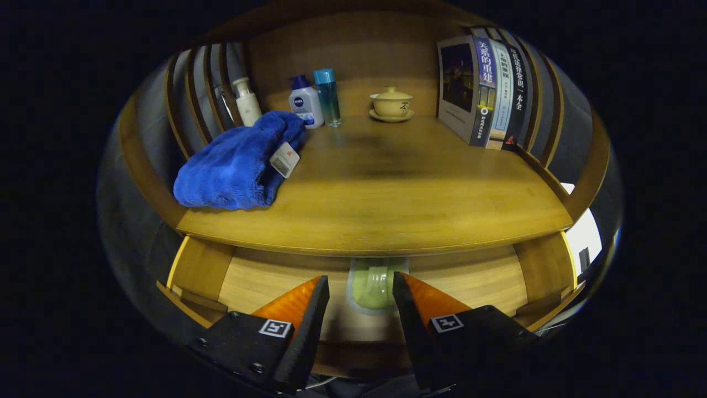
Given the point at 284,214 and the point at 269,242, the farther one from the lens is the point at 284,214.
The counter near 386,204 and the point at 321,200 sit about 5.9 cm from each other.
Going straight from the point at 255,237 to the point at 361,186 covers 11.3 cm.
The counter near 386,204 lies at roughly 15.4 cm from the camera.
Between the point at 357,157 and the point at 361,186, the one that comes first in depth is the point at 361,186.
